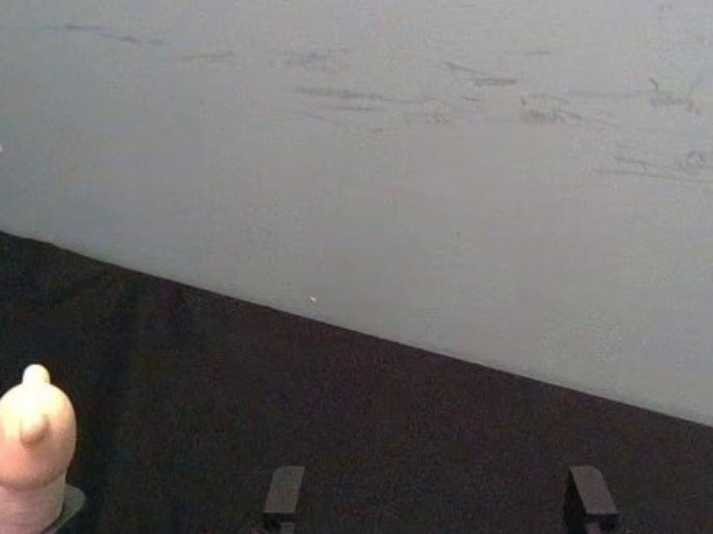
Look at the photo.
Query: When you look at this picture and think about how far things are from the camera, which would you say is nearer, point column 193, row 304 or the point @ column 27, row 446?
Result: point @ column 27, row 446
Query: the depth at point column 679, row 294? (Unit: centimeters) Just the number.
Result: 34.8
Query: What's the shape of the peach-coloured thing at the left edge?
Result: It's rounded and bulbous, with a small knob on top and a narrower base.
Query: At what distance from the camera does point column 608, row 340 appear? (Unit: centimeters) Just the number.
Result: 37.9
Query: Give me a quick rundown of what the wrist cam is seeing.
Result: A grey, scuffed surface fills the upper part of the view, with black material below it along a slanted edge. A pale peach object with a knob on top sits at the lower left, partly cut off by the frame. The tips of the gripper's dark fingers show at the bottom.
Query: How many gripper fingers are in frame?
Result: Two gripper fingers are visible.
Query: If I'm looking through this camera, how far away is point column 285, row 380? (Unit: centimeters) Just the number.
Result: 39.2
